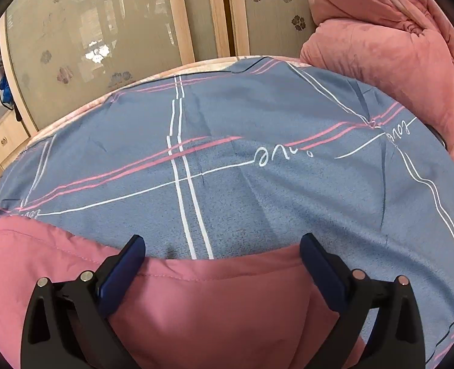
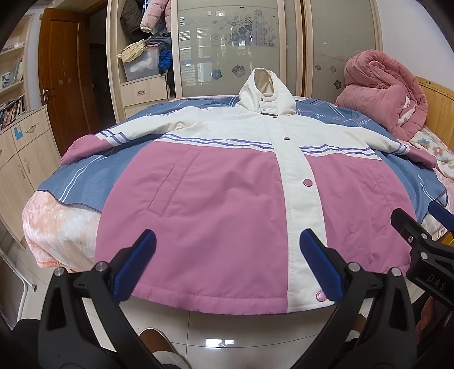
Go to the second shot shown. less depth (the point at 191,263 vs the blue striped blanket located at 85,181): point at 191,263
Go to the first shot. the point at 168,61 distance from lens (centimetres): 55.7
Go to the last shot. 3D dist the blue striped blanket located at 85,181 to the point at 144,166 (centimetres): 15.0
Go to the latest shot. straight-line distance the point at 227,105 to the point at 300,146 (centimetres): 41.8
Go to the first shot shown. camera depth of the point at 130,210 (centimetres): 14.6
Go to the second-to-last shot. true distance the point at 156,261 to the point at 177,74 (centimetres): 46.6
